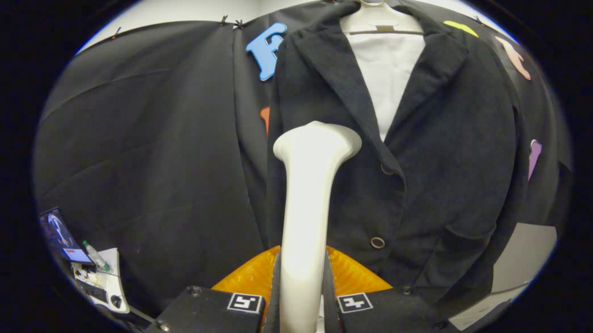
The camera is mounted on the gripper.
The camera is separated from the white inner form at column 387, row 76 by 183mm.
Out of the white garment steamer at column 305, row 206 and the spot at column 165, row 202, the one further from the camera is the spot at column 165, row 202.
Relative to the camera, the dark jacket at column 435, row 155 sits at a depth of 163mm.
